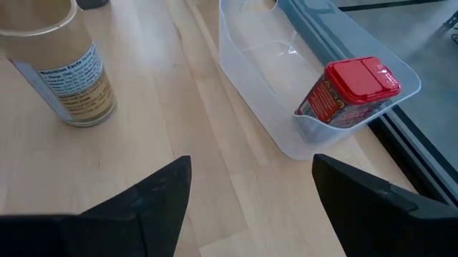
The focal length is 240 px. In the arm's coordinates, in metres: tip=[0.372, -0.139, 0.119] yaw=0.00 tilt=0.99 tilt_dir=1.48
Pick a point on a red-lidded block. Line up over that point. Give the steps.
Red-lidded block: pixel (348, 93)
Where the gripper would land: (222, 228)
Gap right in the image ≈ 0.097 m
Gap up in the image ≈ 0.094 m
Image right, in the arm's axes = (cos(yaw), sin(yaw)) = (cos(0.00), sin(0.00)) = (1.000, 0.000)
Image up, in the arm's axes = (-sin(yaw), cos(yaw)) = (0.000, 1.000)
Move = gap right · image right + gap up · image up = 0.097 · (1.000, 0.000) + 0.094 · (0.000, 1.000) = (0.097, 0.094) m
Goal = tip + move = (0.372, -0.139) + (0.097, 0.094) = (0.469, -0.045) m
Distance to move = √(0.097² + 0.094²) = 0.135 m
Lined up before the move (within 0.02 m)? 0.135 ≥ 0.02, so no
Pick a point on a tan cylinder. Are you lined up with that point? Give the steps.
Tan cylinder: pixel (61, 68)
Where the gripper would land: (222, 228)
Gap right in the image ≈ -0.131 m
Gap up in the image ≈ 0.088 m
Image right, in the arm's axes = (cos(yaw), sin(yaw)) = (cos(0.00), sin(0.00)) = (1.000, 0.000)
Image up, in the arm's axes = (-sin(yaw), cos(yaw)) = (0.000, 1.000)
Move = gap right · image right + gap up · image up = -0.131 · (1.000, 0.000) + 0.088 · (0.000, 1.000) = (-0.131, 0.088) m
Goal = tip + move = (0.372, -0.139) + (-0.131, 0.088) = (0.241, -0.051) m
Distance to move = √((-0.131)² + 0.088²) = 0.158 m
Lined up (within 0.02 m)? 0.158 ≥ 0.02, so no
